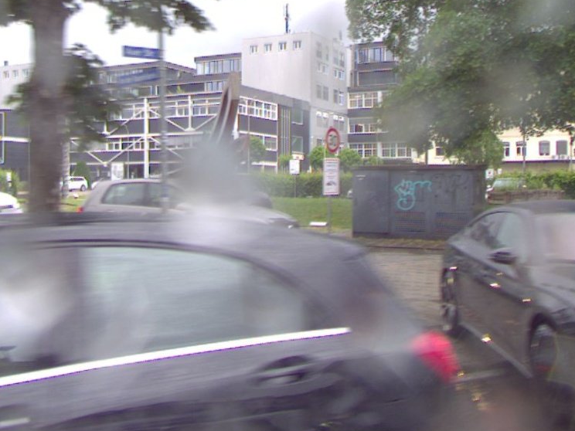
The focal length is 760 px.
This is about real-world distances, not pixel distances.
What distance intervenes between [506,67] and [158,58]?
1242cm

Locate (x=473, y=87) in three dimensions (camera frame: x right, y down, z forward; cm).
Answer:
(432, -293, 1845)

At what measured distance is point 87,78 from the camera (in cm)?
707

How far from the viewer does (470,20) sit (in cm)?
1781

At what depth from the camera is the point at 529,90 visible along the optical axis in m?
17.5

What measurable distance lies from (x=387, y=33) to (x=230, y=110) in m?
6.80

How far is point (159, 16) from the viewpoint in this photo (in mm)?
8084

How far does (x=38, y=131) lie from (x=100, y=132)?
0.98 m

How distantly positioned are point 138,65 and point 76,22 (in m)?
4.33

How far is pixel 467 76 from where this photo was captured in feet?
61.0

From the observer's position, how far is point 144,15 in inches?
307

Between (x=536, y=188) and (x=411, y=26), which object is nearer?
(x=411, y=26)

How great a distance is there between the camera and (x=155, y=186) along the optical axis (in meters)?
10.7

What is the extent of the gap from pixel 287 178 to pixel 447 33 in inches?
1224

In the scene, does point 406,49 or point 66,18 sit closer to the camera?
point 66,18

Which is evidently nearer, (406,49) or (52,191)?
(52,191)

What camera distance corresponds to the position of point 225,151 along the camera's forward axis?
93.2ft

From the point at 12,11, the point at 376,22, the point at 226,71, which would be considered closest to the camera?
the point at 12,11

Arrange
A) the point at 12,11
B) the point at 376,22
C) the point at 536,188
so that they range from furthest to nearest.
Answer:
1. the point at 536,188
2. the point at 376,22
3. the point at 12,11

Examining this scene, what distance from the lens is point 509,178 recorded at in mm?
32636

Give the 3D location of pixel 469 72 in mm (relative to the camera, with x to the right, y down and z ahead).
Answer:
(4428, -3423, 19325)

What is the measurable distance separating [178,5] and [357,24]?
18.6 meters

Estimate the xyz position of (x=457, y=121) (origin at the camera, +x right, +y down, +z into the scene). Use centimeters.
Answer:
(434, -236, 2033)
